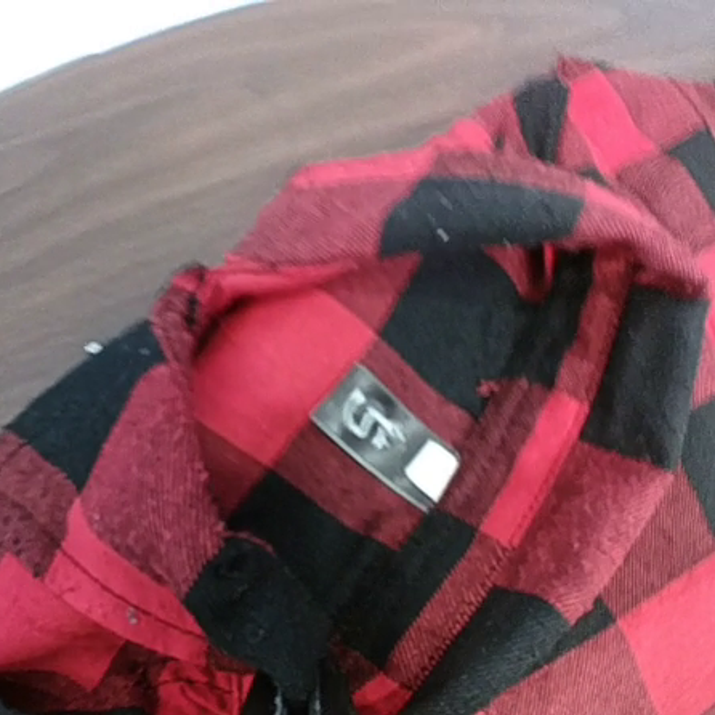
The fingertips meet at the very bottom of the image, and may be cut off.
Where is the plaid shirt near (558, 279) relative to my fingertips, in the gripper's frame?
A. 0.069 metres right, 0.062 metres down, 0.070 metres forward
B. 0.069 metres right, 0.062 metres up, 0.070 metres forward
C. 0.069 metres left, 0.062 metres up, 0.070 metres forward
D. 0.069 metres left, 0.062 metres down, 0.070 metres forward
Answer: B.
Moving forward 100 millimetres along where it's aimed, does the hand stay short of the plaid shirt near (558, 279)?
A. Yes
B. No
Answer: B.
